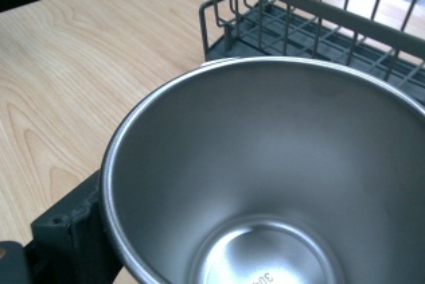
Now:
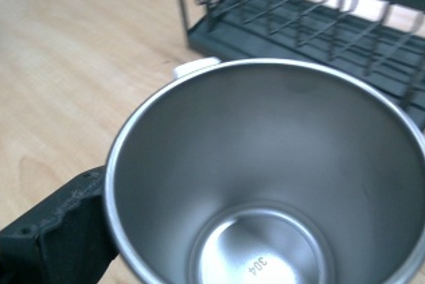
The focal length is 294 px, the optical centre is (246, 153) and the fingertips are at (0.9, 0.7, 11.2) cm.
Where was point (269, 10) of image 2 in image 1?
[286, 34]
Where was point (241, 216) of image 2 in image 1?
[250, 226]
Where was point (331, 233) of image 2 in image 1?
[344, 253]
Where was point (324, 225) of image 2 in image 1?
[337, 244]
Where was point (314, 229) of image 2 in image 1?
[325, 247]
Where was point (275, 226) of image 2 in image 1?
[284, 241]
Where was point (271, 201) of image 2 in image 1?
[282, 214]
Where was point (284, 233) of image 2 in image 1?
[293, 249]
